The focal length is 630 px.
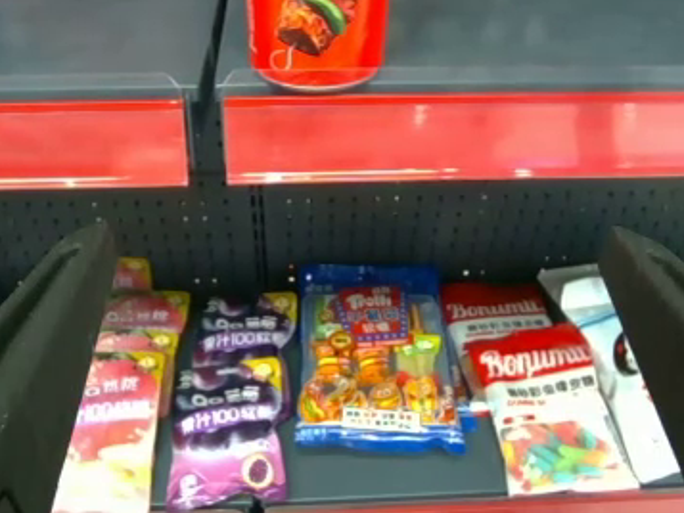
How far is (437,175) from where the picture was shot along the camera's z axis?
300 mm

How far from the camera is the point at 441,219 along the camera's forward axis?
0.728 meters

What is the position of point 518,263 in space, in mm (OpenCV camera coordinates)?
(220, 10, 785)

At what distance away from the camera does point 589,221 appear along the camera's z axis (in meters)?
0.753

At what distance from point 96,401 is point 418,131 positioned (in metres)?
0.452

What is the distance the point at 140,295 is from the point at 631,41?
1.883 feet

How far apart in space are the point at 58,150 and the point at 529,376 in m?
0.501

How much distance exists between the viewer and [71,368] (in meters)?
0.098

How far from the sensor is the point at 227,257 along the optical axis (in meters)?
0.734

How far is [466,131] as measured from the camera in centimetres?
29.2

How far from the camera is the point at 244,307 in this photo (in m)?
0.712

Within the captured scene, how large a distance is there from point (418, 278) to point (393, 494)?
0.837 feet

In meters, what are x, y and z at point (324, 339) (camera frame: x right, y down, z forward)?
(-0.018, 0.090, 0.657)

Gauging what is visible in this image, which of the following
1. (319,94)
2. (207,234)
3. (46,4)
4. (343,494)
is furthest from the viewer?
(207,234)

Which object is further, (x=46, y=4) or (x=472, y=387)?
(x=472, y=387)

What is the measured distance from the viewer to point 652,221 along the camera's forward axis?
763 mm

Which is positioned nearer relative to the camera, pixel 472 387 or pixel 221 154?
pixel 221 154

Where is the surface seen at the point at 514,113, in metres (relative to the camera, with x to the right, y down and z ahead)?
(0.079, -0.065, 0.291)

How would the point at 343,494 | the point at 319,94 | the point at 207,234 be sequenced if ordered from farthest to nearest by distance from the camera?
the point at 207,234 > the point at 343,494 > the point at 319,94

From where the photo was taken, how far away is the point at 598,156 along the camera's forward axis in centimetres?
30.2

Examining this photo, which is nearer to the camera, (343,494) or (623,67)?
(623,67)

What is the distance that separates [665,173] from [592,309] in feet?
1.325

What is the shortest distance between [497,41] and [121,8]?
0.699 feet
